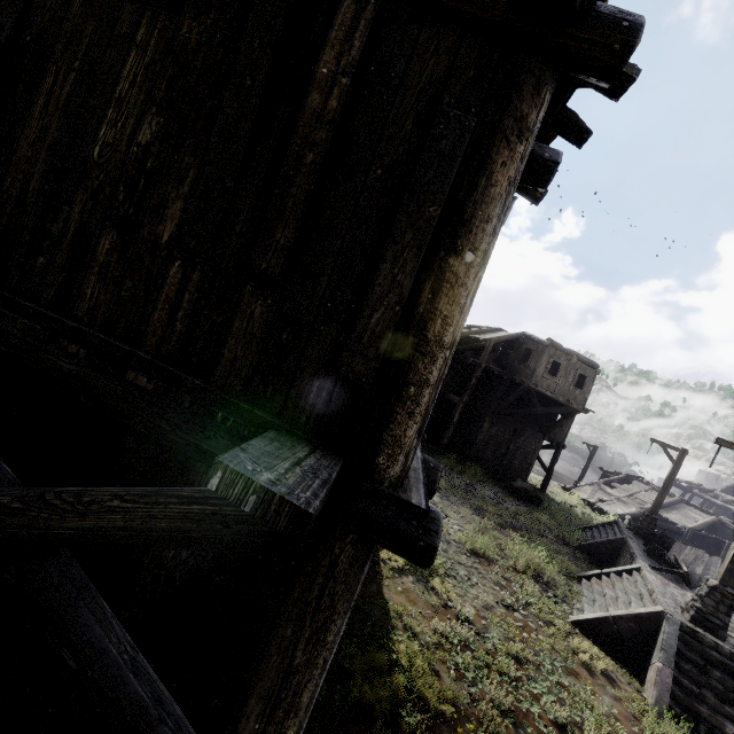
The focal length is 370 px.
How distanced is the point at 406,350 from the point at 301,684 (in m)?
1.93

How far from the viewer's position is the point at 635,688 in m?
8.27

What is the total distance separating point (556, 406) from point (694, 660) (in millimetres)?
18914

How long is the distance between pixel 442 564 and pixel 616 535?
1215 cm

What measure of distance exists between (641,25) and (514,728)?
8611mm

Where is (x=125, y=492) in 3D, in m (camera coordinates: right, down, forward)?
(-1.52, 0.79, 2.31)

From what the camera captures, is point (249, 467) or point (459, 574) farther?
point (459, 574)

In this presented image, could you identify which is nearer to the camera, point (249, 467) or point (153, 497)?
point (249, 467)

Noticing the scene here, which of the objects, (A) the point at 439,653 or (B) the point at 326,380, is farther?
(A) the point at 439,653

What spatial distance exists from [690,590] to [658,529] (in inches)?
832

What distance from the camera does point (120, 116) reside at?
2.25 m

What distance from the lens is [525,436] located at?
84.3ft

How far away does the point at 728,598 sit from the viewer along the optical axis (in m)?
9.15

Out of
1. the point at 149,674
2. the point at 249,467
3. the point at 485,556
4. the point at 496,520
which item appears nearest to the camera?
the point at 249,467

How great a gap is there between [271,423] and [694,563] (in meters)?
19.2

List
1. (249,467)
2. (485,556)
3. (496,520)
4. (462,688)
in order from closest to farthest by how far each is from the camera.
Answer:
(249,467) → (462,688) → (485,556) → (496,520)

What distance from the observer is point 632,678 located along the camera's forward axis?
8617mm

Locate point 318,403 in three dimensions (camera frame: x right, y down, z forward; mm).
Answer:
(-285, 211, 2146)

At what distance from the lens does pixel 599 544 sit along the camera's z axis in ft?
53.9

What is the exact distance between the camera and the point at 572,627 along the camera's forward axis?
9734 mm

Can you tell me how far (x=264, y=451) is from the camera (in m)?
1.77

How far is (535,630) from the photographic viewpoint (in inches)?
351

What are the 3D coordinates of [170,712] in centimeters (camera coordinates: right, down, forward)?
(-128, 226, 240)
